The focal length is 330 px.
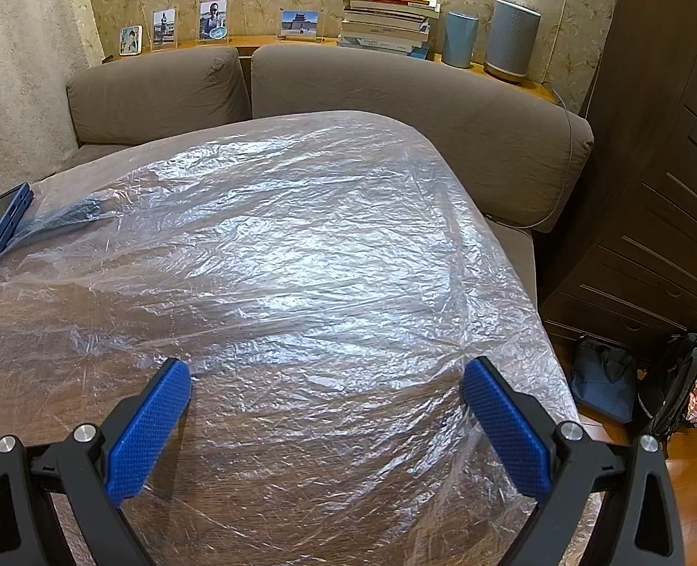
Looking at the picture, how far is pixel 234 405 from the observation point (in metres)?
0.108

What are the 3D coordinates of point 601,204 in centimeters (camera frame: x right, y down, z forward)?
(64.3, -18.9, 63.3)

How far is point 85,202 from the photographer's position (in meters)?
0.159

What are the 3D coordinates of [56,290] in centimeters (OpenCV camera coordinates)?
(-15.7, 0.6, 12.5)

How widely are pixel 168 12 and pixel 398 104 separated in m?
0.984

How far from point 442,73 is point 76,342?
2.702ft

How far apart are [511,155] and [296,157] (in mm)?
722

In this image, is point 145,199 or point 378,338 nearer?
point 378,338

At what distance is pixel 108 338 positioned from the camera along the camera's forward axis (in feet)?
0.380

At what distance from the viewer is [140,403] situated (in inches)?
3.02

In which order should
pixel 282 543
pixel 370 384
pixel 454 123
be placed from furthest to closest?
pixel 454 123
pixel 370 384
pixel 282 543

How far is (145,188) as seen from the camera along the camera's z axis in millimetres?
166

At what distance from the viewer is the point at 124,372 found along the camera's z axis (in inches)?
4.28

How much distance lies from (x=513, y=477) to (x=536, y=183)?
85.6 centimetres

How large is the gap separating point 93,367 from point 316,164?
6.24 inches

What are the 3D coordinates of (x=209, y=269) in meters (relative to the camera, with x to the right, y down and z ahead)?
(-0.062, -0.006, 0.139)

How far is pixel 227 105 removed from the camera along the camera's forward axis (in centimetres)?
84.3

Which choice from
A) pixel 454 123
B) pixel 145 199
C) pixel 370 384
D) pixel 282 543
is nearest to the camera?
pixel 282 543

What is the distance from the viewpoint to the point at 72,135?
0.975 m

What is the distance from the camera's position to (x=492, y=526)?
0.280 feet

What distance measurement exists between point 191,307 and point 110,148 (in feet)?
4.468

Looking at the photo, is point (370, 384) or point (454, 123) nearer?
point (370, 384)

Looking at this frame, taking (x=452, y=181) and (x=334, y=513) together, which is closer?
(x=334, y=513)
